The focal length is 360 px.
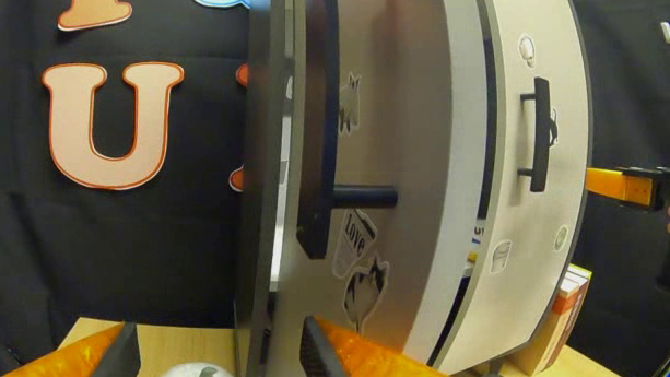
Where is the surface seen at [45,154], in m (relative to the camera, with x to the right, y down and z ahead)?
(-0.604, -0.077, 0.549)

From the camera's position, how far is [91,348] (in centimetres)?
9.4

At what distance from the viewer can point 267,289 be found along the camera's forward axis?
345 mm

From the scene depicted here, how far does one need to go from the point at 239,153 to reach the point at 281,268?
1.408 feet

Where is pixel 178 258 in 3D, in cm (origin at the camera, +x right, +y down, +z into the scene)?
(-33.8, 18.4, 70.8)

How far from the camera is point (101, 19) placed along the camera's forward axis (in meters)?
0.54

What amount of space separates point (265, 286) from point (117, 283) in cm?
54.6

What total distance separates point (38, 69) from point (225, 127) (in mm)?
453

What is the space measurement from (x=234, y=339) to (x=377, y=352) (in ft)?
2.26

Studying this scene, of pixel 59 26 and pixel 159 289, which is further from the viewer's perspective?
pixel 159 289

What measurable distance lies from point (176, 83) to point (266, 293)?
1.720 ft

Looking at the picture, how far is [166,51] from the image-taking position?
0.61 metres

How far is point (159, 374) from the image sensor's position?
0.51m

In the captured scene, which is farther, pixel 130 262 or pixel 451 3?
pixel 130 262

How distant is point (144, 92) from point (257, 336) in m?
0.57

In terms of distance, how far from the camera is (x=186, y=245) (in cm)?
70.6

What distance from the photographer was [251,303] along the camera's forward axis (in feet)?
1.16

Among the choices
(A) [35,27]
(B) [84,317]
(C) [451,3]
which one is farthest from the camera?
(B) [84,317]

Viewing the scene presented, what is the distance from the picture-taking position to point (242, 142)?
2.304ft

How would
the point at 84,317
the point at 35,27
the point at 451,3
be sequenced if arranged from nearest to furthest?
the point at 451,3, the point at 35,27, the point at 84,317

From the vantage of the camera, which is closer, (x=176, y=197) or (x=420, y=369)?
(x=420, y=369)

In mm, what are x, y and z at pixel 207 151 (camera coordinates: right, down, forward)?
(-261, -87, 679)

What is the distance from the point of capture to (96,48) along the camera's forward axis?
545 mm
